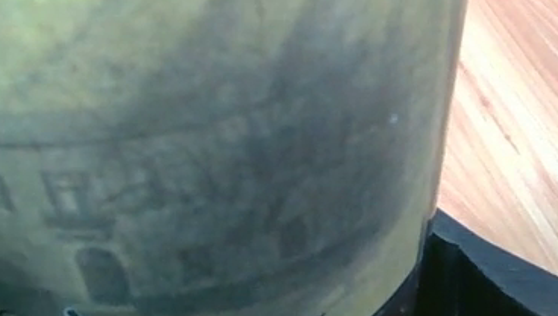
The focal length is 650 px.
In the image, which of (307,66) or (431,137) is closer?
(307,66)

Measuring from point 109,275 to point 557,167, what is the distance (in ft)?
1.519

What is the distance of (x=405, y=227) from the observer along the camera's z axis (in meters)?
0.084

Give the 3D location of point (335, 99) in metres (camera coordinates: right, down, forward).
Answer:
(0.005, -0.006, 0.061)

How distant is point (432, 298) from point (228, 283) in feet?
0.168

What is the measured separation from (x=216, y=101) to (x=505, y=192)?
45.7 centimetres

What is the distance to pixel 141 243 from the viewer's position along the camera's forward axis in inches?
2.56

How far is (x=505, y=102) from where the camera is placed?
523 mm

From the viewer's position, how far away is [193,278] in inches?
2.72

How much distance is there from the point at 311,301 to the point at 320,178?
0.060 feet

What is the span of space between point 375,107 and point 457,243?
0.050 metres

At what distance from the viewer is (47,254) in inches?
2.63

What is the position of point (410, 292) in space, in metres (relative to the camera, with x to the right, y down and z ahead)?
(0.019, 0.020, 0.099)

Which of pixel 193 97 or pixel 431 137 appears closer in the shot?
pixel 193 97

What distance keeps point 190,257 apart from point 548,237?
1.409 ft

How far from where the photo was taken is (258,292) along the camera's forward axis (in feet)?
0.239

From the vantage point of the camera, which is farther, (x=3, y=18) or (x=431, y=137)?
(x=431, y=137)

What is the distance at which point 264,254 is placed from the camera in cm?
6.9

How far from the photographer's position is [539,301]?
0.279ft

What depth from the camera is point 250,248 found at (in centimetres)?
6.8

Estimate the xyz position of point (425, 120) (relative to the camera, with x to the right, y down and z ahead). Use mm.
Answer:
(16, -4, 73)
